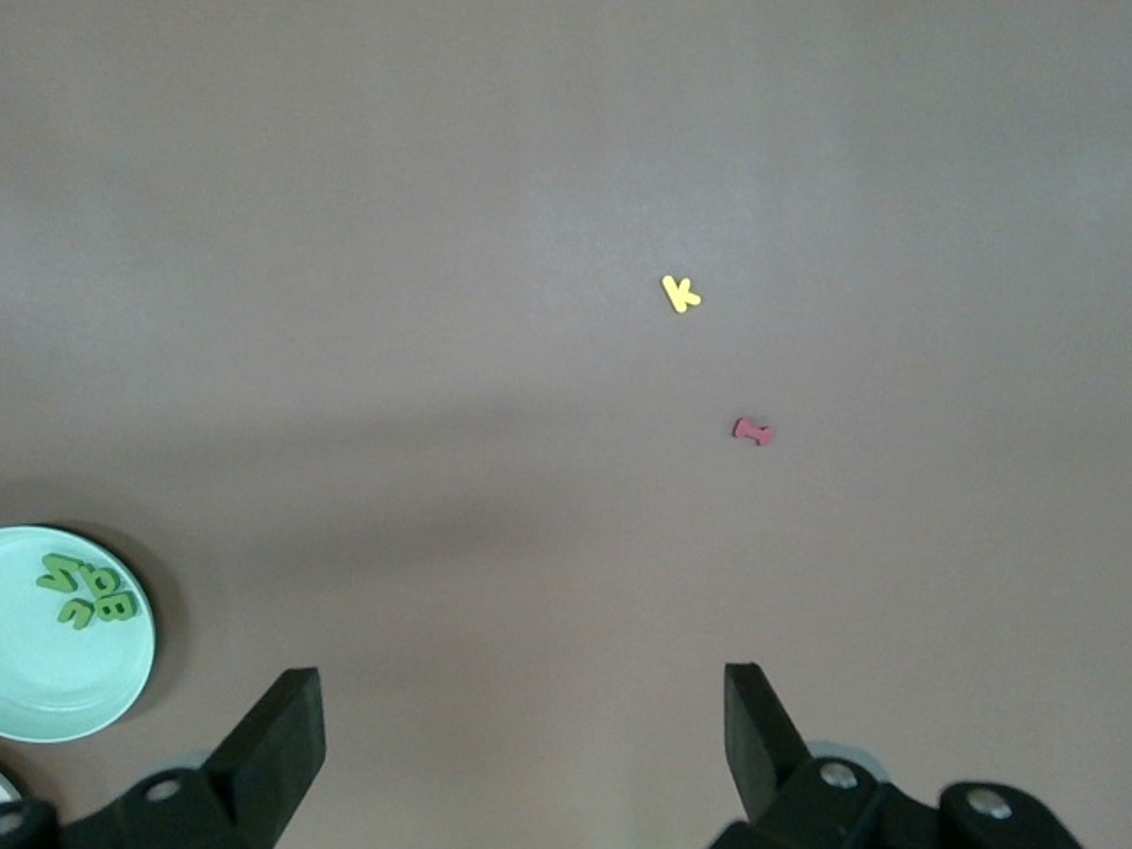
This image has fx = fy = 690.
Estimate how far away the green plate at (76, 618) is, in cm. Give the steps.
Actual span ≈ 18.4 cm
Opposite edges: (77, 536), (77, 736)
Span in the image = 736 - 536 = 200 px
Distance = focal length · actual span / span in the image = 690 · 18.4 / 200 = 63.5 cm
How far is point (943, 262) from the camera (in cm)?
58.8
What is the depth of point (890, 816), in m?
0.10
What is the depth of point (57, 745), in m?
0.63
